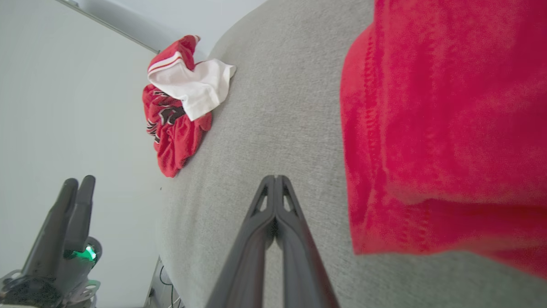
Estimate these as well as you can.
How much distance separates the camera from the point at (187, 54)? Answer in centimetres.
about 28.1 cm
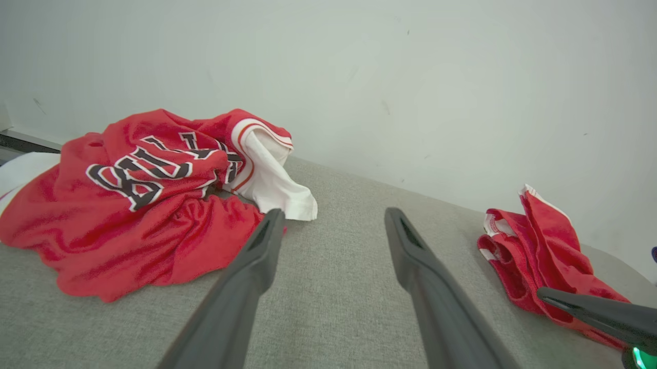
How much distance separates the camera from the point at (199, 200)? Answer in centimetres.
about 20.4 cm
